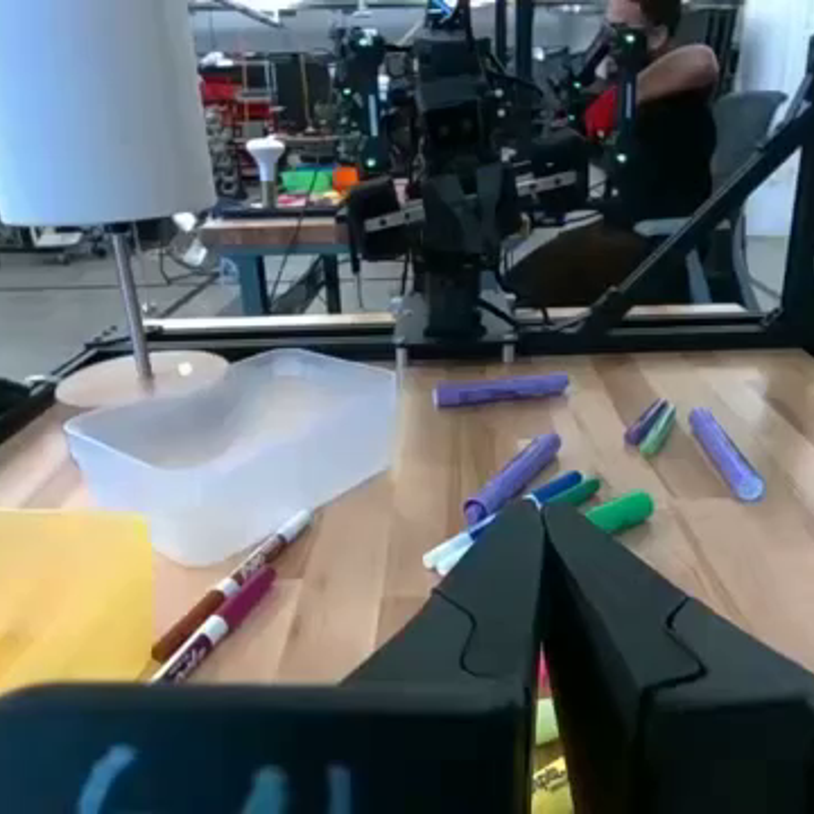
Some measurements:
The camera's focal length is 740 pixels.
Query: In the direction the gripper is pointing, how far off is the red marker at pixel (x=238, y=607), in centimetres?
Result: Along where the gripper points, the separation between its tips and the red marker at pixel (x=238, y=607) is 21.6 cm.
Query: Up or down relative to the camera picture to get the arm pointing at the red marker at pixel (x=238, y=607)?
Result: For pointing at the red marker at pixel (x=238, y=607), the required shift in the wrist image is down.
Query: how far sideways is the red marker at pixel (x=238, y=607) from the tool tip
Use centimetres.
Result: Measured left/right from the fingertips, the red marker at pixel (x=238, y=607) sits 13.4 cm left.
